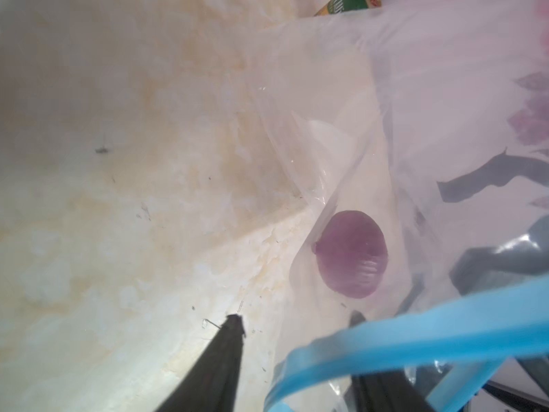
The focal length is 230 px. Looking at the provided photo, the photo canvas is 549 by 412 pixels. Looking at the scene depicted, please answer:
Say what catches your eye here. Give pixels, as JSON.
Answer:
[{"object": "zip strip", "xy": [459, 321]}]

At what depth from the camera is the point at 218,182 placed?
0.895 feet

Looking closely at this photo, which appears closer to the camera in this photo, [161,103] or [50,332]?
[50,332]

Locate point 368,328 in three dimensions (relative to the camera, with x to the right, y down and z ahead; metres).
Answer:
(0.032, 0.038, 0.076)

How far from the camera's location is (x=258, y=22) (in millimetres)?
325

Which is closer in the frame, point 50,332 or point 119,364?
point 50,332

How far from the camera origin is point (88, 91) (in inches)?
8.05

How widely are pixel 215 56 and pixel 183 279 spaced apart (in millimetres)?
243

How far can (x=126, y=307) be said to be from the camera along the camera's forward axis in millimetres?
213

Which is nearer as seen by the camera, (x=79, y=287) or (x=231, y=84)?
(x=79, y=287)

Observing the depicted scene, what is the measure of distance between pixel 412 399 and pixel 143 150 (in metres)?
0.251

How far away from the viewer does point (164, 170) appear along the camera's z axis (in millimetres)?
238

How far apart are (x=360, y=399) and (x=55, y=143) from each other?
251mm

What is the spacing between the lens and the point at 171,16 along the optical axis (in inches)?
9.84

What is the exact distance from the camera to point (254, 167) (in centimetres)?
30.5

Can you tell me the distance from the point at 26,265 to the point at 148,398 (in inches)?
5.56

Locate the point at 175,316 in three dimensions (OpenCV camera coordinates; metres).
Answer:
(-0.094, 0.100, 0.236)

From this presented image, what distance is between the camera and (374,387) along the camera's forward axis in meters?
0.065
